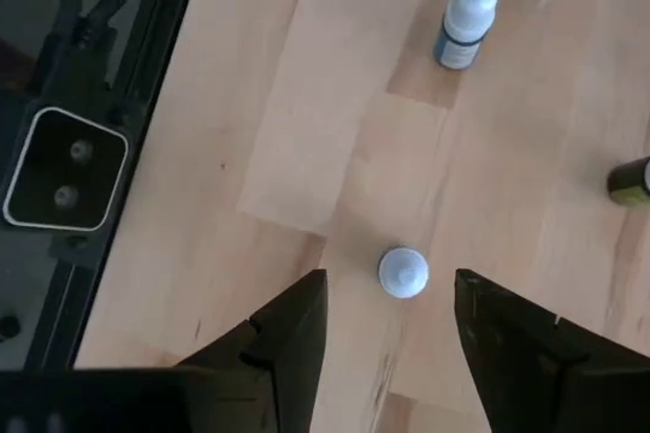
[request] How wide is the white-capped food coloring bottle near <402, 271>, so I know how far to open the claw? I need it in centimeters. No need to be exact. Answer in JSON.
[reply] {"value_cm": 2}
